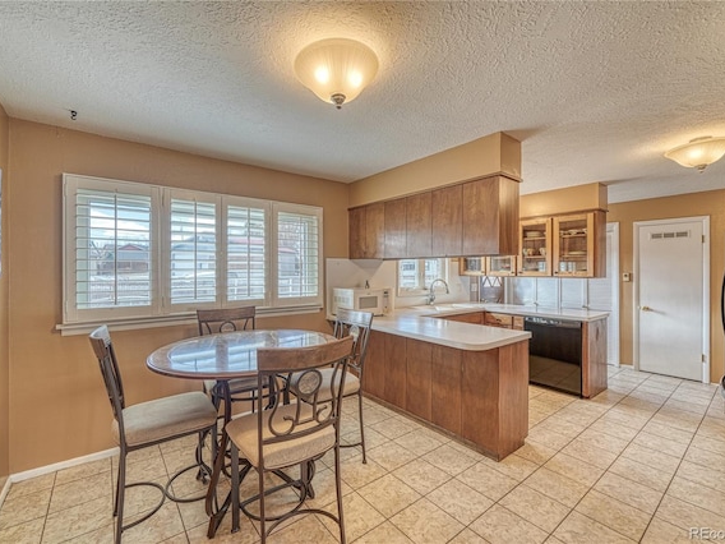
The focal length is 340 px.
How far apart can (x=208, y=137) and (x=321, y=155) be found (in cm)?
95

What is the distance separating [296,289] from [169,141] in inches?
69.7

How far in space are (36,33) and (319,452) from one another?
2.36 m

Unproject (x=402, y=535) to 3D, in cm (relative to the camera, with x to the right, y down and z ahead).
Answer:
(21, 139, 181)

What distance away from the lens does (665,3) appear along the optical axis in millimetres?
1352

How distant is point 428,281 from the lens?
5.02 meters

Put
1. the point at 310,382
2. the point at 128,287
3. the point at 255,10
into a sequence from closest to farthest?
the point at 255,10 → the point at 310,382 → the point at 128,287

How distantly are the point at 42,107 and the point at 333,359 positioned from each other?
2.49 m

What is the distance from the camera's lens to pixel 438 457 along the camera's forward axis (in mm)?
2559

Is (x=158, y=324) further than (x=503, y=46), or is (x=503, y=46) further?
(x=158, y=324)

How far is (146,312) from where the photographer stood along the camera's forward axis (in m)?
2.79

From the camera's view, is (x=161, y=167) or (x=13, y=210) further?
(x=161, y=167)

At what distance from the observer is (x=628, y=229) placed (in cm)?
490

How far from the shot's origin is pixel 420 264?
4.90 meters

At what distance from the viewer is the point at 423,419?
3.07m

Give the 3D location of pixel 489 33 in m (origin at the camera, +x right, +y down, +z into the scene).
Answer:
(0.56, -1.06, 1.53)

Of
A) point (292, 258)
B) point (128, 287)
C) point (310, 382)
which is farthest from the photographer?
point (292, 258)

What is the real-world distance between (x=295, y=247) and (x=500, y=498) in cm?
280

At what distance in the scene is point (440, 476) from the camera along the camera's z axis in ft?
7.62

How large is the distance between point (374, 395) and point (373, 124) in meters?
2.62

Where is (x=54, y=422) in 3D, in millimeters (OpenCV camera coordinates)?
(-2208, 1074, 2472)

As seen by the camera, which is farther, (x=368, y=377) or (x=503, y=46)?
(x=368, y=377)

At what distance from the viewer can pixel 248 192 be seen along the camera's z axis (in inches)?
135
